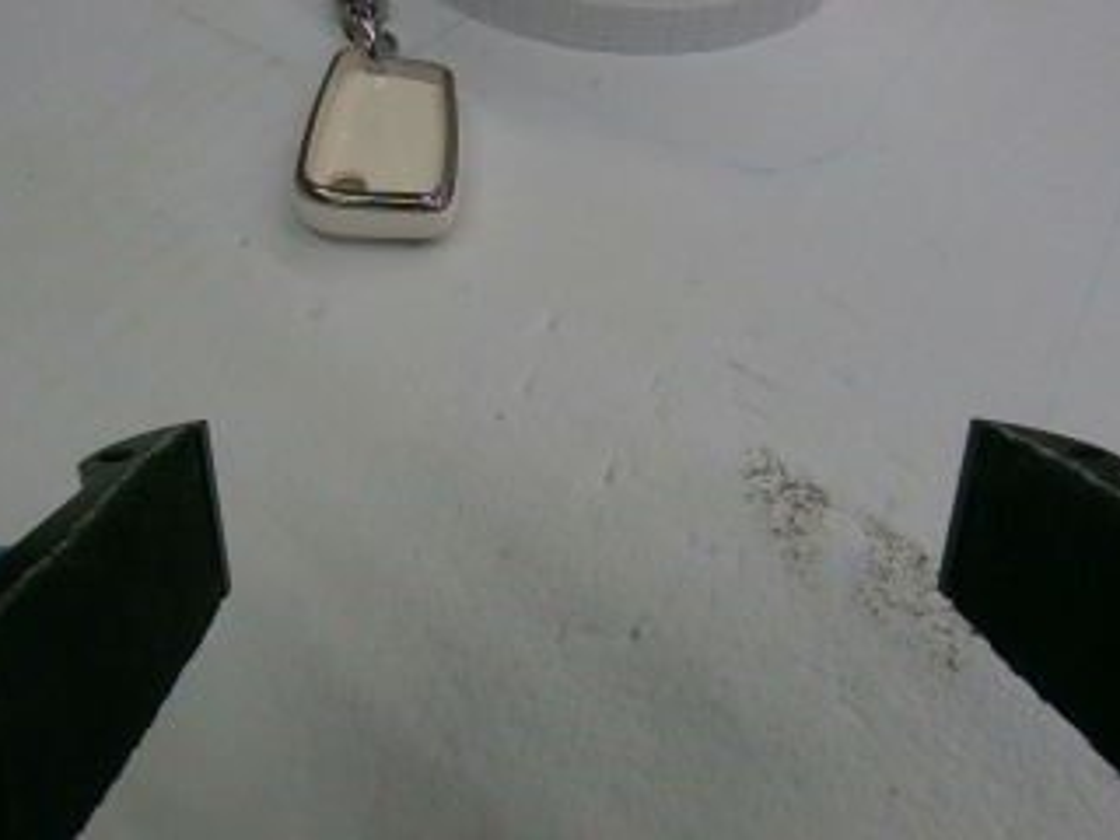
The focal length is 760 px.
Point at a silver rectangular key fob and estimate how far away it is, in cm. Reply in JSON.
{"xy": [383, 141], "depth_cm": 19.9}
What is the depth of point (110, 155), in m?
0.21
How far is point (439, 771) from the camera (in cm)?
12.7
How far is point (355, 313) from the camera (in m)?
0.18
